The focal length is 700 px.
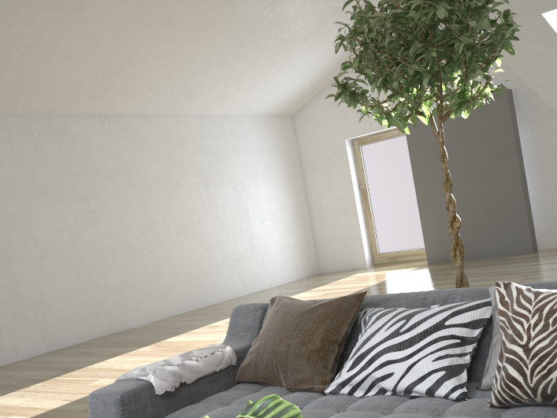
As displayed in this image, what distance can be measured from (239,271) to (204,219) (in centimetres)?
101

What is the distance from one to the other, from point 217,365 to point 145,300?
6.62 m

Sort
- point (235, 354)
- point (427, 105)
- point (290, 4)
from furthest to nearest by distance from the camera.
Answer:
point (290, 4) → point (427, 105) → point (235, 354)

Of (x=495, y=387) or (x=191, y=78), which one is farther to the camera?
(x=191, y=78)

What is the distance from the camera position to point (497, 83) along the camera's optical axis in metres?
9.84

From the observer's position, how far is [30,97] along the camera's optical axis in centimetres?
801

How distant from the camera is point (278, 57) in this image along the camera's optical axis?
32.6ft

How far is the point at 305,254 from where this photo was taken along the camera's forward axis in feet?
39.0

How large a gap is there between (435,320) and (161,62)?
6.99 meters

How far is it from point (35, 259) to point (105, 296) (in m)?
1.04

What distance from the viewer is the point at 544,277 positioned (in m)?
7.02

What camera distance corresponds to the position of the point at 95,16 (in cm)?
726

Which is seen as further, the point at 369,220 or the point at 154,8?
the point at 369,220

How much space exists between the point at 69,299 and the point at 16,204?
4.19ft

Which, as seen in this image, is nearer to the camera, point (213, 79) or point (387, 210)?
point (213, 79)

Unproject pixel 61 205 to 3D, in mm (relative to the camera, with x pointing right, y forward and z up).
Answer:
(-2615, 8457, 34)

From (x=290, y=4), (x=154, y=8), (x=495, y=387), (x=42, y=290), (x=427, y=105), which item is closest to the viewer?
(x=495, y=387)

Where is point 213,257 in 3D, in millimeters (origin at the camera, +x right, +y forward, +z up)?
(-958, 10243, -707)

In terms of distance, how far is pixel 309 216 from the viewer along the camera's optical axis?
12.1 metres

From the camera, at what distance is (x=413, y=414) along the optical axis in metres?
2.02

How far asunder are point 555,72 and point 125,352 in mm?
5354

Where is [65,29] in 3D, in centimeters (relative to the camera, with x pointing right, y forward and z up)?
(-215, 722, 181)

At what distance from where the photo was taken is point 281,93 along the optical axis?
11.1m
